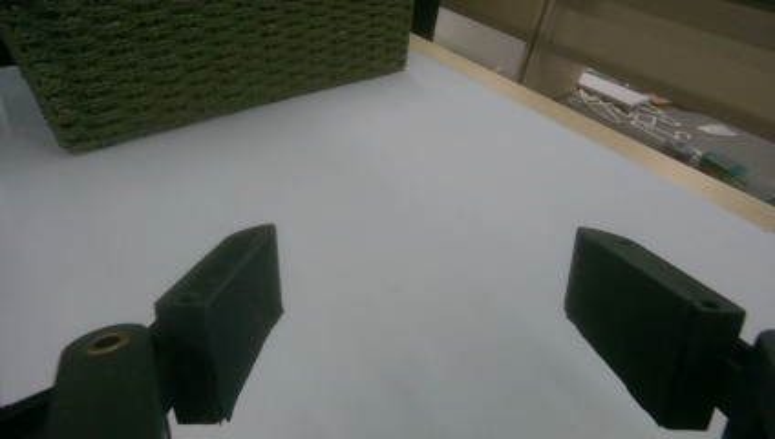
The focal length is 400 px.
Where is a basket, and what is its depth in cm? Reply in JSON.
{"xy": [138, 68], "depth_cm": 31.3}
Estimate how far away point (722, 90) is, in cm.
124.5
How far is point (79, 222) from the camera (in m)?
0.267
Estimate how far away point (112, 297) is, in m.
0.228
